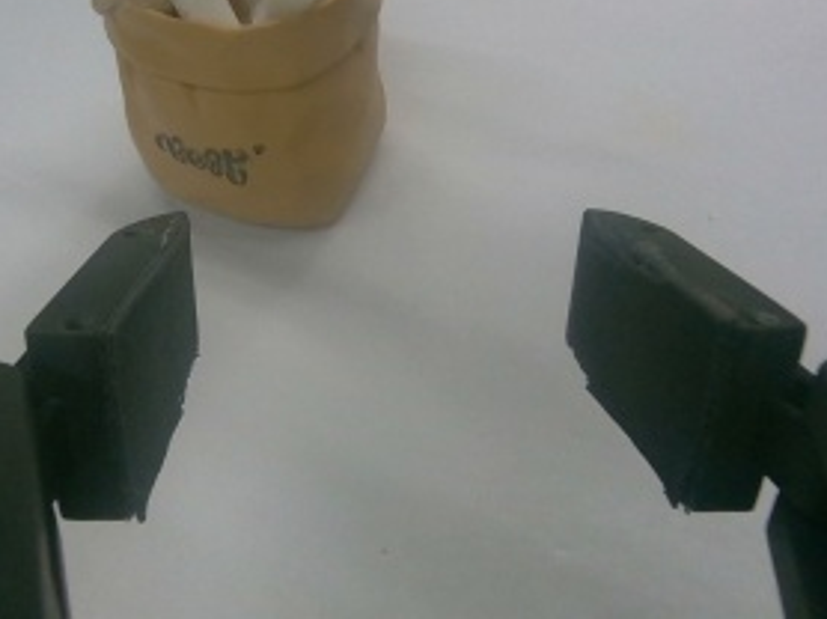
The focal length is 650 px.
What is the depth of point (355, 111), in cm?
18.9
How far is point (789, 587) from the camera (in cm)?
6.7
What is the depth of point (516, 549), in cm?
15.0
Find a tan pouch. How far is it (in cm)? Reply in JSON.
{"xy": [254, 99], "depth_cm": 17.0}
